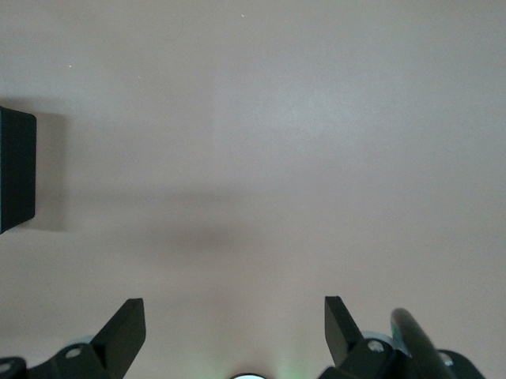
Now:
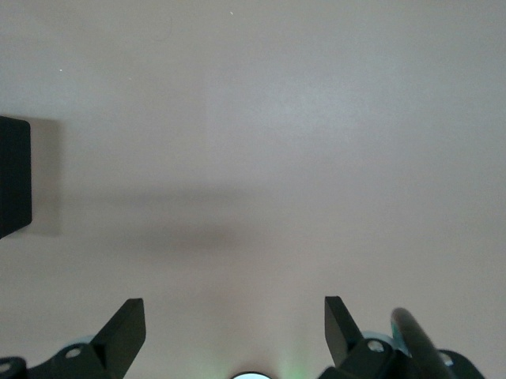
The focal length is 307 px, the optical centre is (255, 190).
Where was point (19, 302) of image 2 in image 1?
[18, 297]
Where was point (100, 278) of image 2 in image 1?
[100, 275]
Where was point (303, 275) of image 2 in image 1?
[304, 277]
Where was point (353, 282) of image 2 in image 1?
[354, 286]
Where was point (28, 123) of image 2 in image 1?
[34, 117]
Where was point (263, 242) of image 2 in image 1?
[266, 244]
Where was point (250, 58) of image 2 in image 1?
[259, 61]
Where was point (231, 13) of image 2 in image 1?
[242, 15]
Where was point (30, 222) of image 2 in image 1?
[33, 216]
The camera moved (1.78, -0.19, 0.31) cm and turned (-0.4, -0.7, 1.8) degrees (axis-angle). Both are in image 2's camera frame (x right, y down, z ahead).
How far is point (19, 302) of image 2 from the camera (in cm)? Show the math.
In image 1: (18, 297)
Lens distortion: small
With the camera's turn undone = (18, 297) rotated by (0.4, 0.7, -1.8) degrees = (28, 301)
Disparity in x = 28 - 19 = 9 px, too small to triangulate
Estimated depth: about 69.6 cm
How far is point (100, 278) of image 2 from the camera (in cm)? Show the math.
In image 1: (100, 275)
Lens distortion: small
With the camera's turn undone = (100, 275) rotated by (0.4, 0.7, -1.8) degrees = (108, 277)
Disparity in x = 108 - 100 = 8 px, too small to triangulate
Estimated depth: about 68.4 cm
